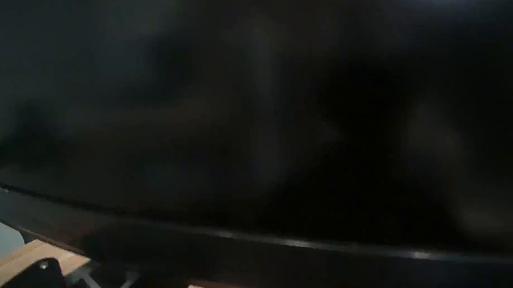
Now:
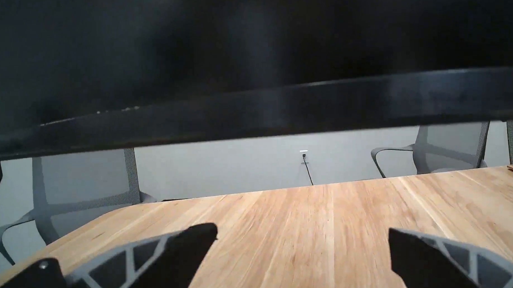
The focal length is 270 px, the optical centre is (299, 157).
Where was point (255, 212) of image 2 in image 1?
hidden
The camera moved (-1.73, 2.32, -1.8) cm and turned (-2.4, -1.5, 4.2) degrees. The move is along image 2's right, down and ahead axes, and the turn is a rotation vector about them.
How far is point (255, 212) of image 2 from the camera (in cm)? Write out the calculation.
In image 1: hidden, so can't triangulate
Depth ≈ 57.5 cm
